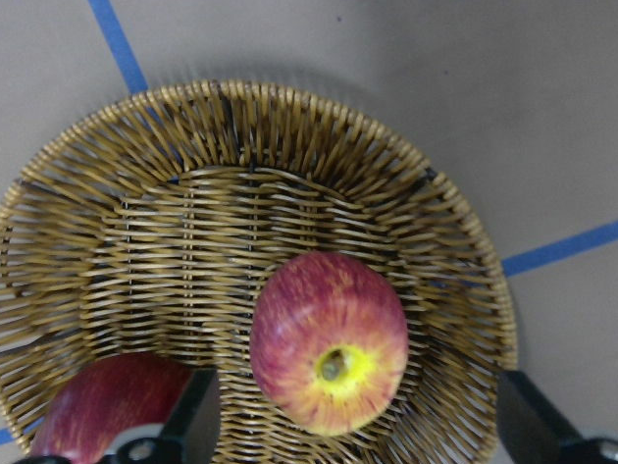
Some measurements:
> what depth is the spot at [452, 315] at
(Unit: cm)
23.4 cm
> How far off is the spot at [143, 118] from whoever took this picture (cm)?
19.8 cm
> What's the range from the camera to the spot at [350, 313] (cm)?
18.8 cm
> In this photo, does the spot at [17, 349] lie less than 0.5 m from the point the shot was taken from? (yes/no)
yes
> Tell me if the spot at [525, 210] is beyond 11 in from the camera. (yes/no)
no
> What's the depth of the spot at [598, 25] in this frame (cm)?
20.7 cm
